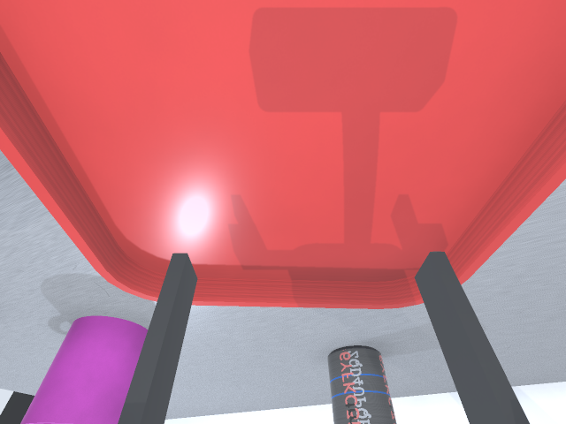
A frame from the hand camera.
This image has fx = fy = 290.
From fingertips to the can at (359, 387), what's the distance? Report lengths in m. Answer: That's about 0.309 m.
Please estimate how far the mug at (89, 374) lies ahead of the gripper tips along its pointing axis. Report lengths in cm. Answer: 1.9 cm.
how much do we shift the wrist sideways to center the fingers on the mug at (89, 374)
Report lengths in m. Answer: It comes to 0.197 m left.
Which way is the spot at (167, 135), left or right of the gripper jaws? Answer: For the spot at (167, 135), it's left.
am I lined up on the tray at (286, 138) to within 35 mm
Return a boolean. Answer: True
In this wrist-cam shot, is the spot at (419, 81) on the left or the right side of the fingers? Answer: Should be right.
